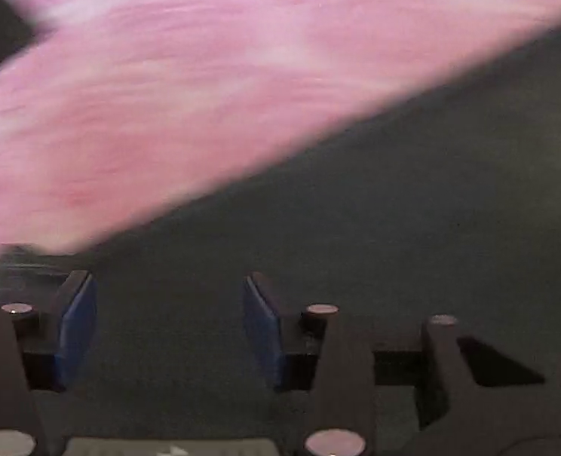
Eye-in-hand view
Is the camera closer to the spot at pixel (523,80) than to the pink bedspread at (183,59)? Yes
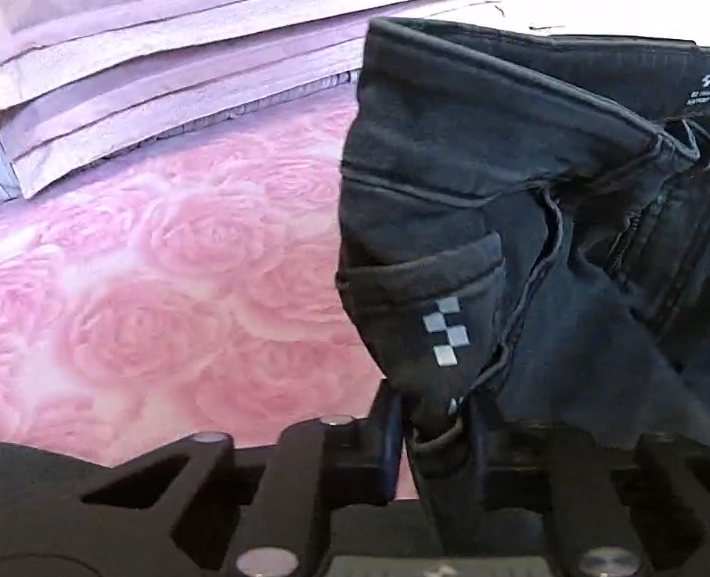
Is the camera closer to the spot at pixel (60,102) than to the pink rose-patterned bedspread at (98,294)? No
